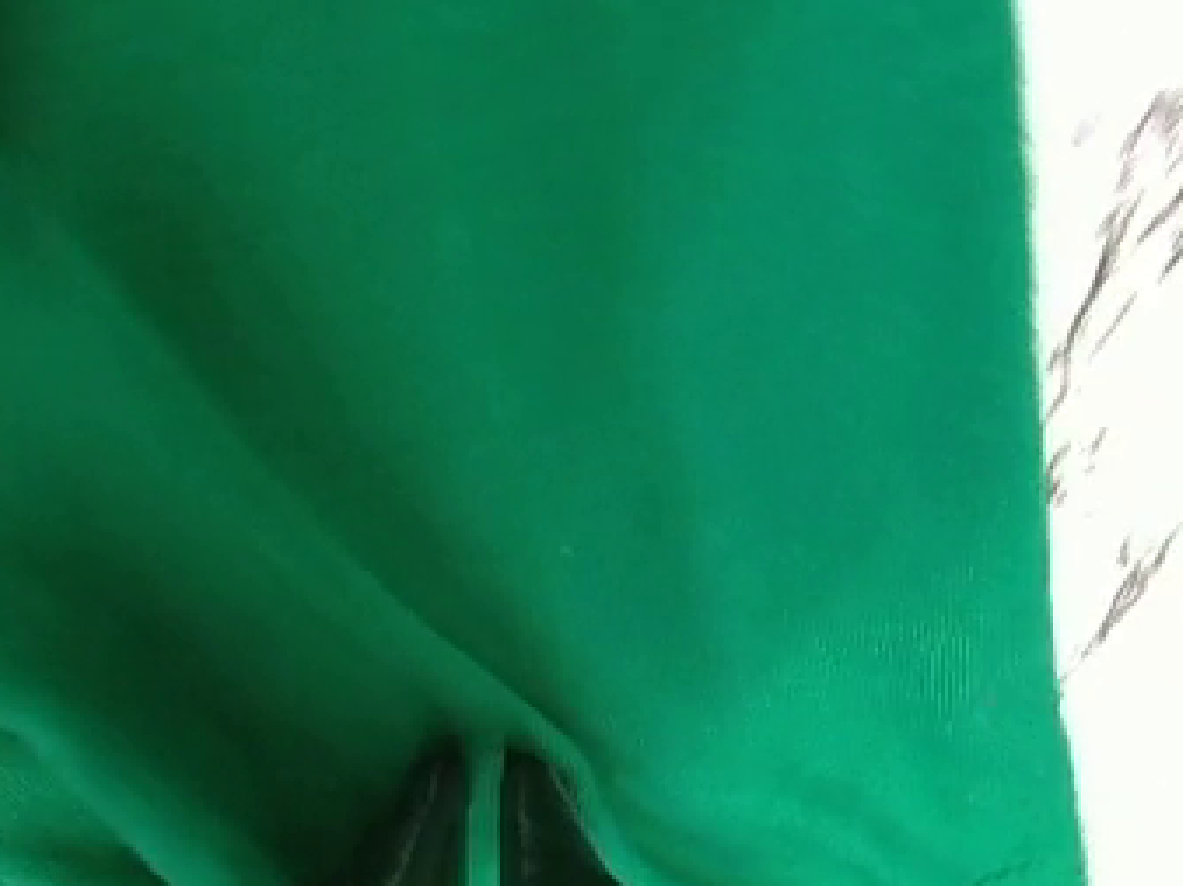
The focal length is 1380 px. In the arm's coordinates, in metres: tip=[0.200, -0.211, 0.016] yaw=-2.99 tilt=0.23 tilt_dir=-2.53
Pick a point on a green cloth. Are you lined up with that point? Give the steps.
Green cloth: pixel (120, 295)
Where the gripper would land: (466, 760)
Gap right in the picture ≈ -0.024 m
Gap up in the picture ≈ 0.061 m
Picture right, in the arm's axes = (cos(yaw), sin(yaw)) = (cos(-2.99), sin(-2.99)) = (-0.989, -0.151)
Picture up, in the arm's axes = (-sin(yaw), cos(yaw)) = (0.151, -0.989)
Move = gap right × picture right + gap up × picture up = -0.024 × (-0.989, -0.151) + 0.061 × (0.151, -0.989) = (0.033, -0.057) m
New position = tip + move = (0.200, -0.211) + (0.033, -0.057) = (0.233, -0.268) m
Distance to move = √(0.033² + (-0.057)²) = 0.066 m
Lined up (within 0.02 m)? 0.066 ≥ 0.02, so no
